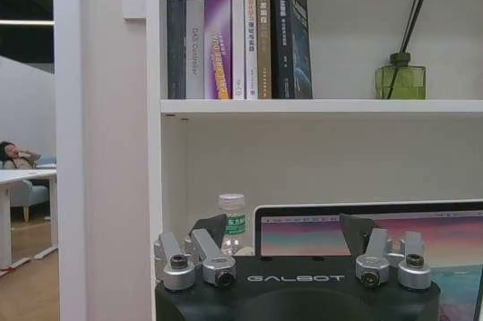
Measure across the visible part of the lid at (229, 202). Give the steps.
True size ≈ 3.8 cm
Endpoints: (219, 202), (245, 202)
Size in the image = 245 - 219 = 26 px
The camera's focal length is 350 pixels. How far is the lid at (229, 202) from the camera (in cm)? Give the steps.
Depth = focal length × true size / size in the image = 350 × 3.8 / 26 = 51.2 cm
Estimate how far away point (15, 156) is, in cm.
376.3
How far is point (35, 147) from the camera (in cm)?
438.5
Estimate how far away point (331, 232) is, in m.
0.40
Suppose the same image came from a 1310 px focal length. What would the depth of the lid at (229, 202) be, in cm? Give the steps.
Depth = focal length × true size / size in the image = 1310 × 3.8 / 26 = 191.5 cm
